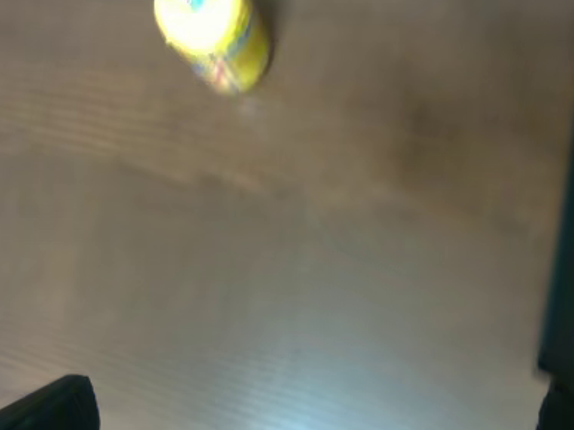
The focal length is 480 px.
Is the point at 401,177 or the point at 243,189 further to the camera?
the point at 243,189

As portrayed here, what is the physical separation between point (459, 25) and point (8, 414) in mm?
375

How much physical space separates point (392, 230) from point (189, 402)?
196 mm

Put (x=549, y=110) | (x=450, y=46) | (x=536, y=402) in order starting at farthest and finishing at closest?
(x=450, y=46) > (x=549, y=110) > (x=536, y=402)

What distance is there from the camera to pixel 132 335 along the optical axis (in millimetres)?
374

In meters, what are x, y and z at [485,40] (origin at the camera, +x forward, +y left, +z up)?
(0.354, -0.148, 0.130)

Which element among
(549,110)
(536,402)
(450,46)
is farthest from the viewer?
(450,46)

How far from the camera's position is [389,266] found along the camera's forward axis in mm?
342

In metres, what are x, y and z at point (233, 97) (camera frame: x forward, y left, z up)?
(0.389, 0.042, 0.093)

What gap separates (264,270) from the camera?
1.183ft

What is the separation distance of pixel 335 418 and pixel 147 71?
311 mm

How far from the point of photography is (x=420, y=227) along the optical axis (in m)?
0.342

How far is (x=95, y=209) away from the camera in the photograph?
1.304ft

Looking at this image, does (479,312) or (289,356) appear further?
(289,356)

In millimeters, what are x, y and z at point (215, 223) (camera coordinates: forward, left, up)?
(374, 54, -7)

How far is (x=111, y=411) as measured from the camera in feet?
1.204

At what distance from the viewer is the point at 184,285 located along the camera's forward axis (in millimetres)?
371

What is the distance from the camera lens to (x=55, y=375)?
38.2 cm

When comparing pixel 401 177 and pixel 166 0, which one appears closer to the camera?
pixel 166 0

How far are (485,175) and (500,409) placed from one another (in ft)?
0.531

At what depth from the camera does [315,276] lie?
352mm

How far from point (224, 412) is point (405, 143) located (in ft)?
0.783

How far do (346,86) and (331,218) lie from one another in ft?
0.337
